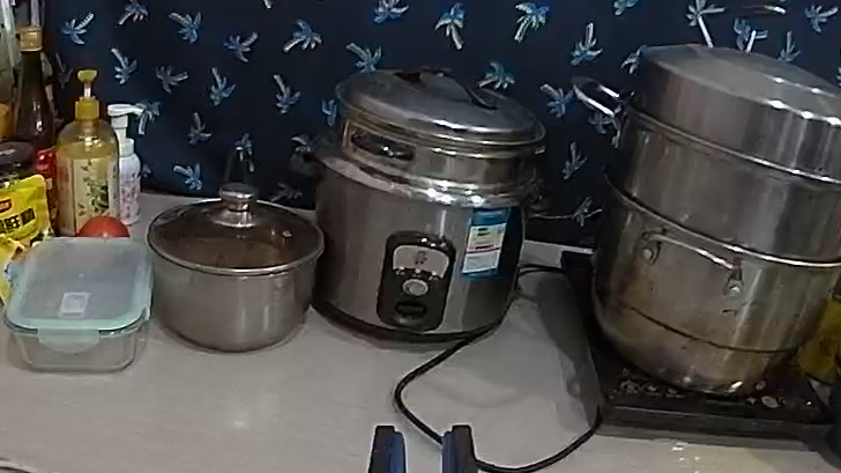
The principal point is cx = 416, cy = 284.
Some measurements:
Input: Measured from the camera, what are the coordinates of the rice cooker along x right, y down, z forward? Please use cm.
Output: [0.7, -9.4, 70.2]
